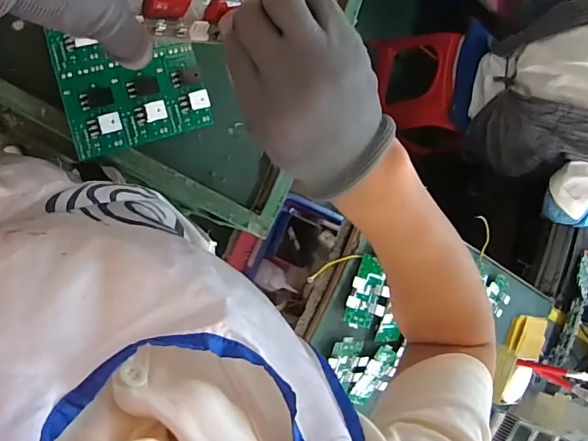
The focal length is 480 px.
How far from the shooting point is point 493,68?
3.823 ft

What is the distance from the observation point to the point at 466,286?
13.41 inches

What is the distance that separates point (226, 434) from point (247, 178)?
0.326 metres

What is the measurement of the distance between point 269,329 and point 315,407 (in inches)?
2.08

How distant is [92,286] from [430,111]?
128.8 cm

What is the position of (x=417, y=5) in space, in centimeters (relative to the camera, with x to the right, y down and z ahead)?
(55.0, -81.3, 176.6)

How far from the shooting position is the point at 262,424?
0.689 ft

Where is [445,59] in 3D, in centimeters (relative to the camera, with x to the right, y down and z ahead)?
(46.8, -43.4, 130.6)

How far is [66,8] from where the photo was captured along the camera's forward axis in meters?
0.189

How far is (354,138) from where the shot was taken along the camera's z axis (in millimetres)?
265

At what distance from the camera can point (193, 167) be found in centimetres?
46.3

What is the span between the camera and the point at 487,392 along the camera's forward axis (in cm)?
32.9

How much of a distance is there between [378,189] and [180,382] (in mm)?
163

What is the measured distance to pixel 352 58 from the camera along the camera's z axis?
24.7 cm

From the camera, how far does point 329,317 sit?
0.770 m

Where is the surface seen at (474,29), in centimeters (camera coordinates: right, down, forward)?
(55.4, -50.1, 124.1)
